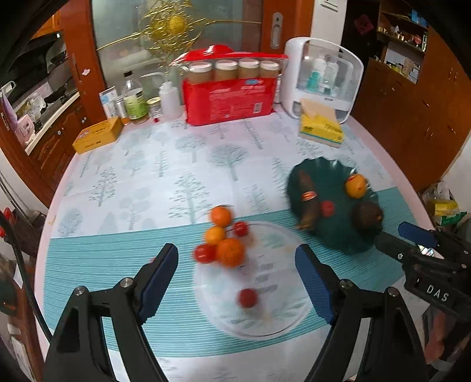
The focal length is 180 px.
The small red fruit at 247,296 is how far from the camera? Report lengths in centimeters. 22.6 cm.
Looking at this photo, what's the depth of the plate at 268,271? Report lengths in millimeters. 269 mm.
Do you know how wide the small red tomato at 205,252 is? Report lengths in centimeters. 3.4 cm.
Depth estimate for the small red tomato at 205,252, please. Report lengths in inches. 10.3 in.
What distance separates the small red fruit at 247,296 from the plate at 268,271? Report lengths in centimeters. 6.0 cm.
